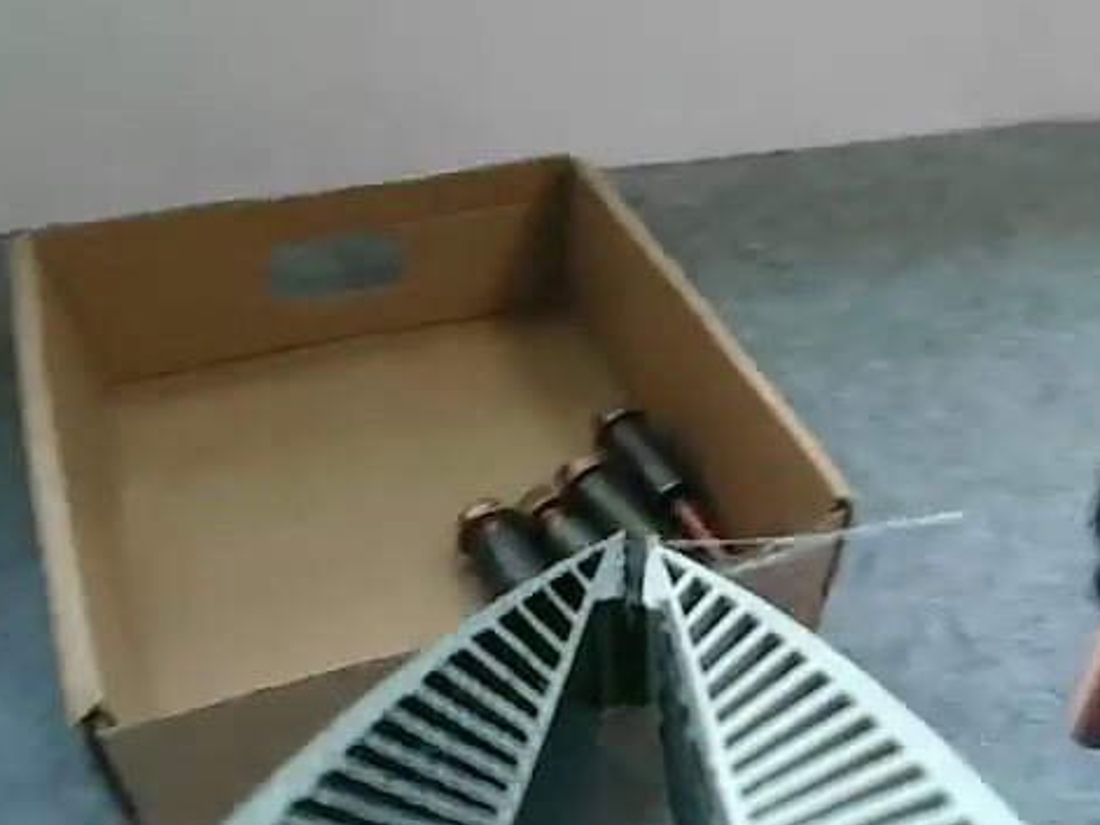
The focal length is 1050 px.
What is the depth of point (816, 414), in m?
0.376
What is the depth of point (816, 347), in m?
0.404
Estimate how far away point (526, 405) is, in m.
0.359
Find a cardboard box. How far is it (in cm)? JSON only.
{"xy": [274, 391], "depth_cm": 35.3}
